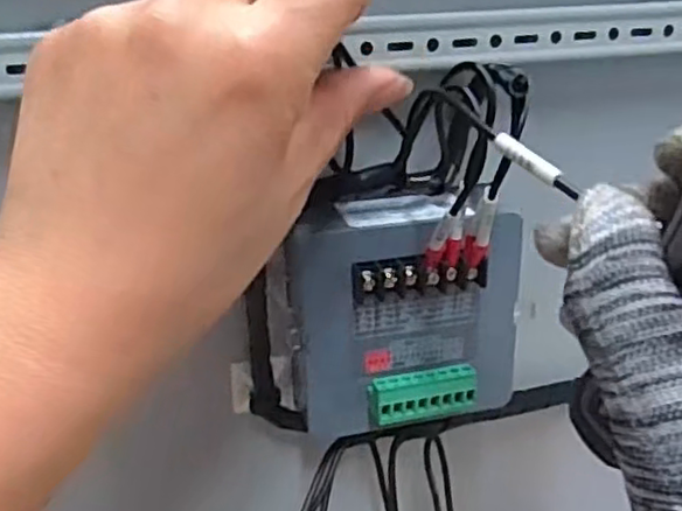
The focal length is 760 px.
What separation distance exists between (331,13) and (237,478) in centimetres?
22.3

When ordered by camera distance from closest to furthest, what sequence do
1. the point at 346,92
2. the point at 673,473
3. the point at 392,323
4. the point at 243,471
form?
the point at 673,473 < the point at 346,92 < the point at 392,323 < the point at 243,471

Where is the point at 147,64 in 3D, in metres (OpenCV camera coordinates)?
(-0.047, -0.047, 0.186)

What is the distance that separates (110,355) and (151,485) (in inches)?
5.91

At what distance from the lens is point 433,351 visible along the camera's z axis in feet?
1.014

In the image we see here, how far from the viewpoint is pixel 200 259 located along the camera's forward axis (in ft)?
0.634

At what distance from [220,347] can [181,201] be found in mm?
141

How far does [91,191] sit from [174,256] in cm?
2.6

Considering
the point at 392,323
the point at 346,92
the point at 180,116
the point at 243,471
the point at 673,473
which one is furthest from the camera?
the point at 243,471

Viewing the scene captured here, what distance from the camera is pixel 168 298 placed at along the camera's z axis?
0.195 m

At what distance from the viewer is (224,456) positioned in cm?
33.5

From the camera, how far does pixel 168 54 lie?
18.5cm

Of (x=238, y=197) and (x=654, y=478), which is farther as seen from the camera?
(x=238, y=197)

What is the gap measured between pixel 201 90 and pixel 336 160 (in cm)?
10.3

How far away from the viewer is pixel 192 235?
0.622 feet

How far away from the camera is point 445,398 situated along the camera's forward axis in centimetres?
29.9

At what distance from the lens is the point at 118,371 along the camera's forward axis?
0.652 feet

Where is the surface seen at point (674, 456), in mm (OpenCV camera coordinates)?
(70, 42, 157)

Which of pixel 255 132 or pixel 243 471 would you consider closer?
pixel 255 132

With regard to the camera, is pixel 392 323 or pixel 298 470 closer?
pixel 392 323

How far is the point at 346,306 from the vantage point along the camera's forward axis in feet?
0.963

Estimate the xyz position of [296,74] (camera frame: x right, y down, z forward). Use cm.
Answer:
(-1.1, -4.6, 19.2)
